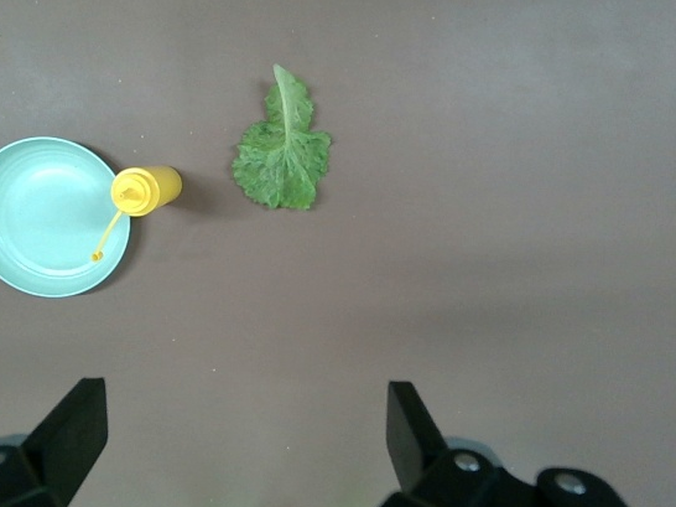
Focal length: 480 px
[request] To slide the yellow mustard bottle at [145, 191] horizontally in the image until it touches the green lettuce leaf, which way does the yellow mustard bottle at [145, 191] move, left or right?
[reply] Right
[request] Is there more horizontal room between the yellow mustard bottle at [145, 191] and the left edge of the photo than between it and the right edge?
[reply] No
